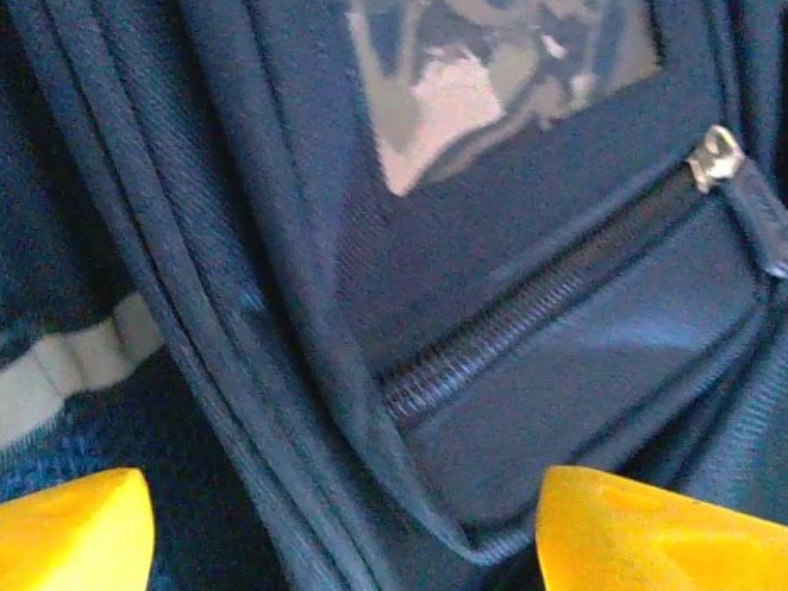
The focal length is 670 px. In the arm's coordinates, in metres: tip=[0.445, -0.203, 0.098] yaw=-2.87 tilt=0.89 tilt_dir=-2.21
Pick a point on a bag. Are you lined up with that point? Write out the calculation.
Bag: at (266, 188)
Spot straight below the gripper: (200, 456)
Offset right in the picture ~ -0.009 m, after correcting for the viewing angle (in raw pixels, the point is right of the landing spot)
Offset up in the picture ~ 0.044 m
Picture right, in the arm's axes = (cos(yaw), sin(yaw)) = (cos(-2.87), sin(-2.87)) = (-0.963, -0.268)
Picture up, in the arm's axes = (-sin(yaw), cos(yaw)) = (0.268, -0.963)
Move = offset right * picture right + offset up * picture up = -0.009 * (-0.963, -0.268) + 0.044 * (0.268, -0.963) = (0.020, -0.040) m
Target = tip + move = (0.445, -0.203) + (0.020, -0.040) = (0.465, -0.243) m
Length of the move = sqrt(0.020**2 + (-0.040)**2) = 0.045 m
Lined up (within 0.02 m)? 0.045 >= 0.02, so no
